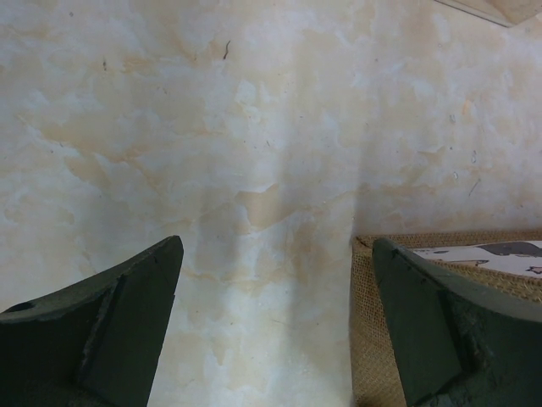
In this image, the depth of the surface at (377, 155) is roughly 256 millimeters.
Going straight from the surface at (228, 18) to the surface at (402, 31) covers 140 millimeters.
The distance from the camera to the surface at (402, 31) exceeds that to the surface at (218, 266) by 41 millimeters.
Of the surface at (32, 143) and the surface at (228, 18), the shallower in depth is the surface at (32, 143).
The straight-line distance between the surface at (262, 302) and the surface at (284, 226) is 55 millimeters.
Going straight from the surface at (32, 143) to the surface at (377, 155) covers 232 millimeters.
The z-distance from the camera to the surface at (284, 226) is 235 millimeters.
